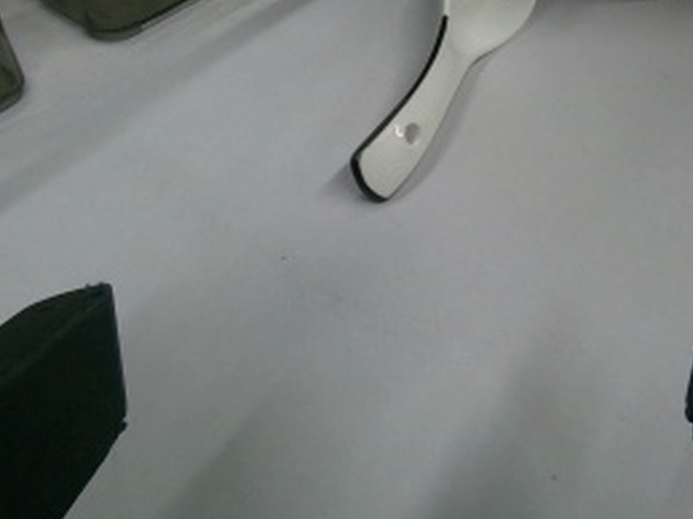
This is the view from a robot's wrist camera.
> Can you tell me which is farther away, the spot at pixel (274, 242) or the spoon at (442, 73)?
The farther one is the spoon at (442, 73).
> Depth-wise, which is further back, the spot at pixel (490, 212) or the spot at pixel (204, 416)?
The spot at pixel (490, 212) sits farther back.
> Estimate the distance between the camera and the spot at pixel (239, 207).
Somewhere near 15.9 cm.
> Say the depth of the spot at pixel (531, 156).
About 18.2 cm from the camera.
